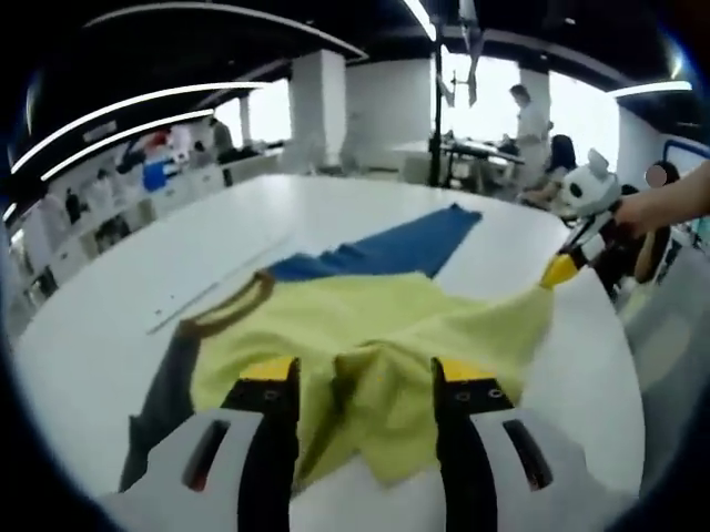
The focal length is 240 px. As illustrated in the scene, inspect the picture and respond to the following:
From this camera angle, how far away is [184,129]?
3688mm

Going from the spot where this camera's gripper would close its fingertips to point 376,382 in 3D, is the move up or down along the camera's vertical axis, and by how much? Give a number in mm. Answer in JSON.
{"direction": "down", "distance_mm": 32}

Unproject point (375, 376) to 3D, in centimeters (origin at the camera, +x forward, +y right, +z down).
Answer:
(14.6, 0.8, 7.8)

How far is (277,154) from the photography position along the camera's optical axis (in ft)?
8.062

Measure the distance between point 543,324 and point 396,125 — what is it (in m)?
4.683

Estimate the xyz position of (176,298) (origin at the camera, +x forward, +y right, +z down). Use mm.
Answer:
(256, -268, 53)

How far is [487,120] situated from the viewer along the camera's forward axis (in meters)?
2.868

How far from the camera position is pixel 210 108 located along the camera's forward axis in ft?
14.081

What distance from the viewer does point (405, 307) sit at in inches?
9.48

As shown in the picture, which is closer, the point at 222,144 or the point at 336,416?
the point at 336,416

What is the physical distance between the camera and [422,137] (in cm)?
396.0

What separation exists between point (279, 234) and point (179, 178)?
1.935 m

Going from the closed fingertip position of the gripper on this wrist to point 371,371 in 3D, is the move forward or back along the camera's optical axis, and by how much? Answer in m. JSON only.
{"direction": "forward", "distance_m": 0.023}

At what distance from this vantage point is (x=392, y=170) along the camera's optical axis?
13.918 feet

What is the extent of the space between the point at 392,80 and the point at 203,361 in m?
5.046

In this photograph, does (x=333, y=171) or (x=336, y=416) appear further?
(x=333, y=171)

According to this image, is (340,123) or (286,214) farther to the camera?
(340,123)

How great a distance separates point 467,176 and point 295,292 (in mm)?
2260

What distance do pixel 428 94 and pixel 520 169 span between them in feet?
9.976

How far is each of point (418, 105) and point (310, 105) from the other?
201.8 cm

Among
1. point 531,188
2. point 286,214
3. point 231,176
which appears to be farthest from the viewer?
point 231,176

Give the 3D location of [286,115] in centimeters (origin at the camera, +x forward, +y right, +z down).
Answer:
(410.2, -163.3, -307.4)

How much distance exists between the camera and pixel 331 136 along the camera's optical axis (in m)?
3.758

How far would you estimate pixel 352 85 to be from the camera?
3874 millimetres

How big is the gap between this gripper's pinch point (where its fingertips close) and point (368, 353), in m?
0.026

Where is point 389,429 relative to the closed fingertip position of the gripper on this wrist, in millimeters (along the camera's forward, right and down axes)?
(8, 20, 66)

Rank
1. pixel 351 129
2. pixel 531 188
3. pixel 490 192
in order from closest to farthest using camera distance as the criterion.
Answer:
pixel 531 188 < pixel 490 192 < pixel 351 129
